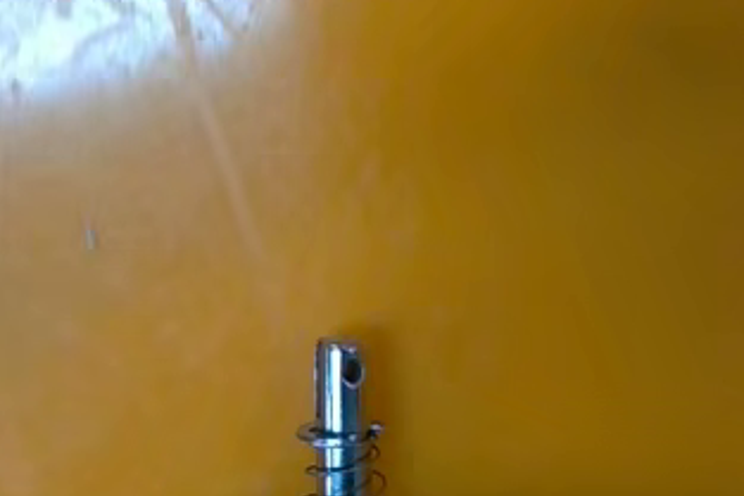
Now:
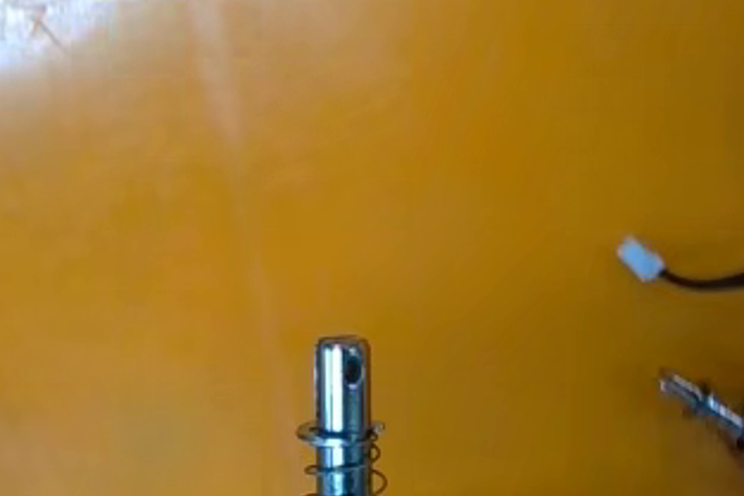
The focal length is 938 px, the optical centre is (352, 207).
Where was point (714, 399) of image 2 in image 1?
out of view
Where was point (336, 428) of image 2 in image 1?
moved
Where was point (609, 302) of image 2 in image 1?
out of view
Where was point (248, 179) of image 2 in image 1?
out of view
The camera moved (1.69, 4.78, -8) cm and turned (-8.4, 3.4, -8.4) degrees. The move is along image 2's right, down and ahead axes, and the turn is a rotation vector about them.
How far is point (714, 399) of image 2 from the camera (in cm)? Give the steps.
In image 1: out of view, so can't triangulate
Depth ~ 19.6 cm
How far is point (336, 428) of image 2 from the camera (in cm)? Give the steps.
In image 1: it moved, so can't triangulate
Depth ~ 9.8 cm
